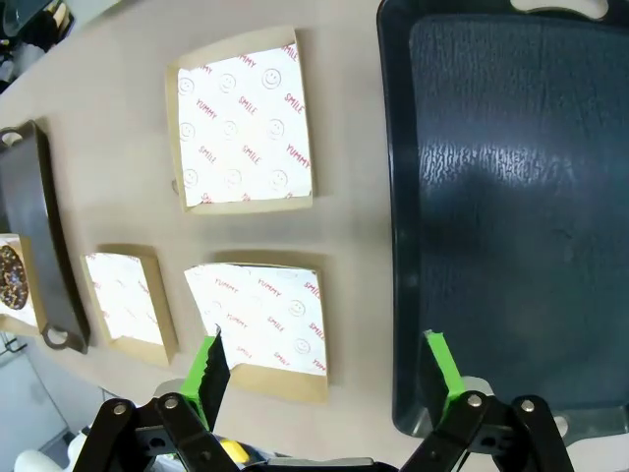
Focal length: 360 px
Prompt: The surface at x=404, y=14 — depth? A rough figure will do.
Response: 0.22 m

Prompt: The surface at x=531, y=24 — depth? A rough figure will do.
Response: 0.19 m

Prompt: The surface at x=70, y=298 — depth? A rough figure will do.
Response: 0.46 m

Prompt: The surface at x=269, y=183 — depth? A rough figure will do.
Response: 0.31 m

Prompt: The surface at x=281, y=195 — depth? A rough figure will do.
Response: 0.31 m

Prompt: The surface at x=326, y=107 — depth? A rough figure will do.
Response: 0.27 m

